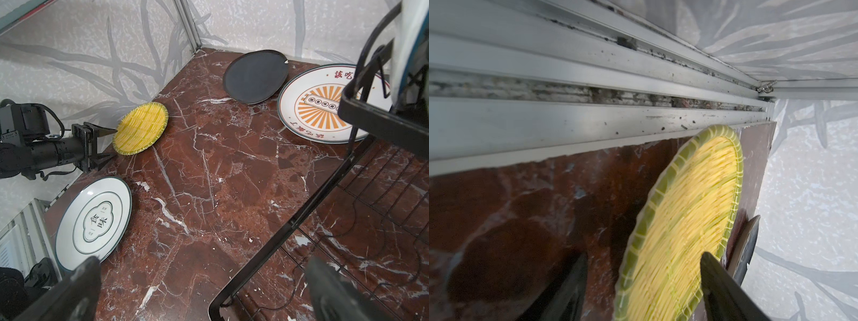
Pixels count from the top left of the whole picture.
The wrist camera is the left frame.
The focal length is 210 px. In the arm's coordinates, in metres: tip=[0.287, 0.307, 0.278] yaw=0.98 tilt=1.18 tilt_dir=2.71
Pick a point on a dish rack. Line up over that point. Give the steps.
Dish rack: at (410, 132)
Going straight down, the gripper lands at: (267, 306)
Offset right in the picture ≈ 0.117 m
Offset up in the picture ≈ 0.056 m
Picture right, in the arm's axes = (cos(yaw), sin(yaw)) = (cos(0.98), sin(0.98)) = (0.557, 0.830)
Picture up, in the arm's axes = (-sin(yaw), cos(yaw)) = (-0.830, 0.557)
Move = offset right · picture right + offset up · picture up = 0.117 · (0.557, 0.830) + 0.056 · (-0.830, 0.557) = (0.019, 0.128) m
Target = tip + move = (0.287, 0.307) + (0.019, 0.128) = (0.306, 0.435) m
Length of the move = √(0.019² + 0.128²) = 0.129 m
Lined up to begin with (within 0.02 m)? 0.129 ≥ 0.02, so no
